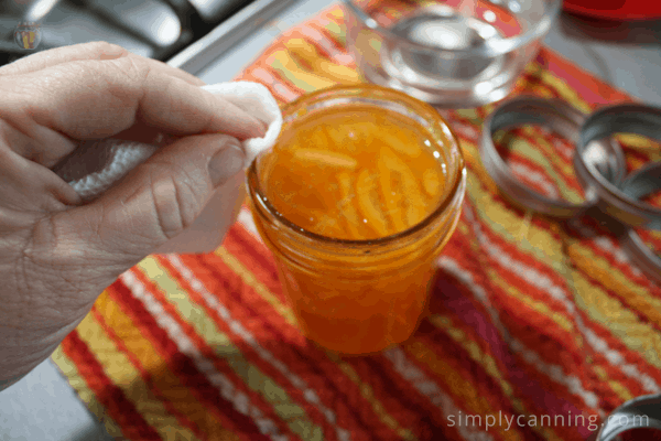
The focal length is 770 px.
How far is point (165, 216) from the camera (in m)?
0.238
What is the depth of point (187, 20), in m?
0.396
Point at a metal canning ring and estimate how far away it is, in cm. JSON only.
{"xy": [562, 127], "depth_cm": 37.0}
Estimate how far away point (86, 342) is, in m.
0.311
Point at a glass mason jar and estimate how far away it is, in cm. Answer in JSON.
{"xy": [366, 268], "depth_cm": 25.3}
